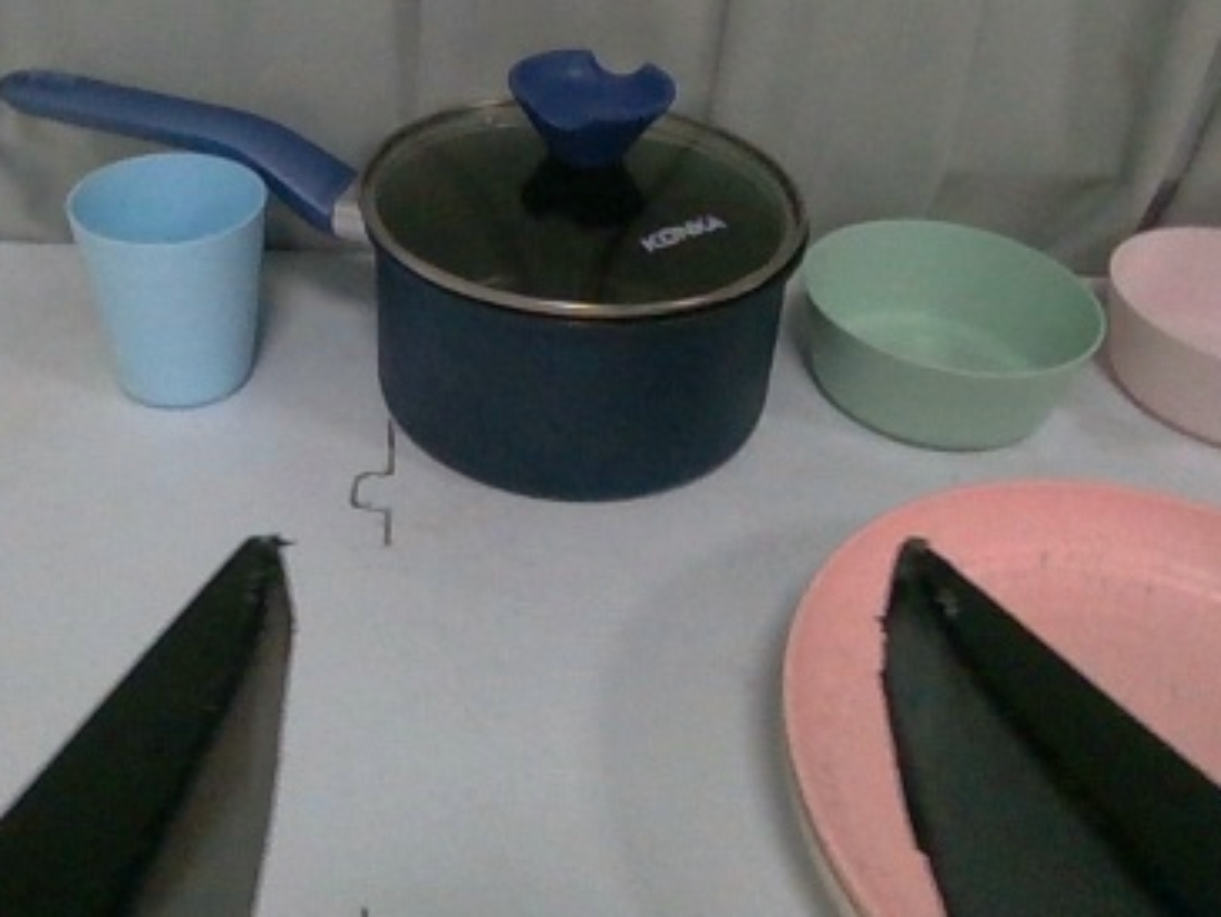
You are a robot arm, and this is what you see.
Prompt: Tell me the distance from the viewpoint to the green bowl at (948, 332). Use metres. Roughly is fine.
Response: 0.60

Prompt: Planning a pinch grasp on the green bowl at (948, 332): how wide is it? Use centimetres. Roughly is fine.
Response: 12

